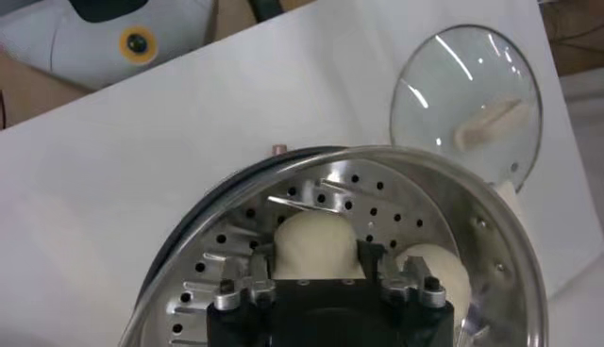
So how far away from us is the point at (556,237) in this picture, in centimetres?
I'd estimate 54.0 centimetres.
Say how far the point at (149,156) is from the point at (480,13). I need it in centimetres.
About 51.3 centimetres.
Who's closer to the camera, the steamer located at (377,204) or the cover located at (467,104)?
That would be the steamer.
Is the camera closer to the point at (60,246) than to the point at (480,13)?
yes
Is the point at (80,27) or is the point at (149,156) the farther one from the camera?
Farther: the point at (80,27)
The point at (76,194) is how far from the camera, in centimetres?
About 32.3 centimetres.
